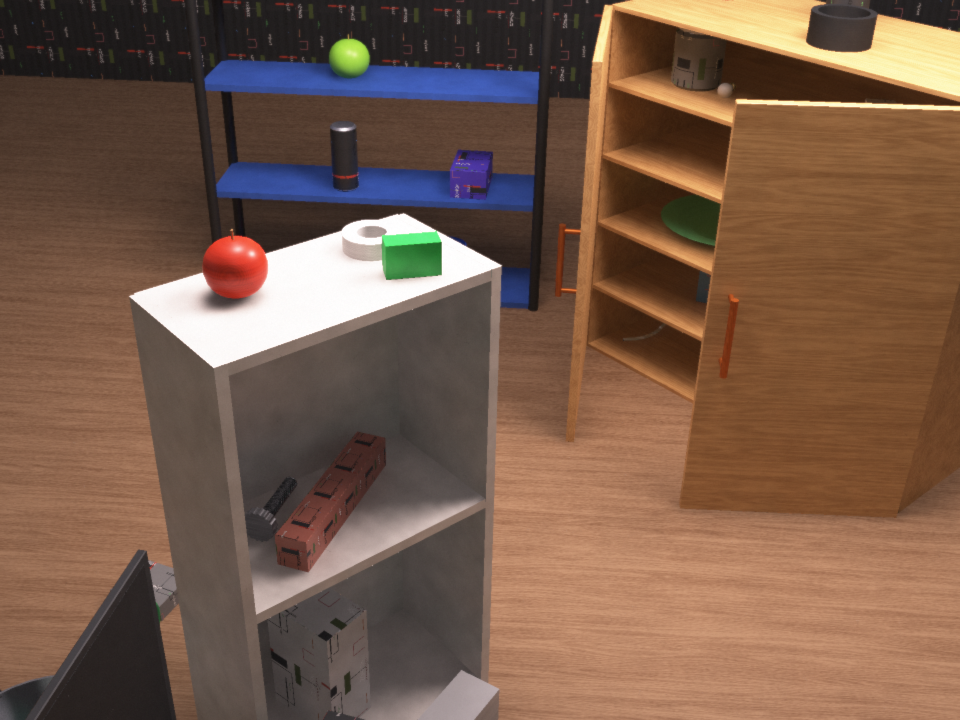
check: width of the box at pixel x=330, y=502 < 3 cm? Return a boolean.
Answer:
False
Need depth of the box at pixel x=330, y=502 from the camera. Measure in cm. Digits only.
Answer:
120.2
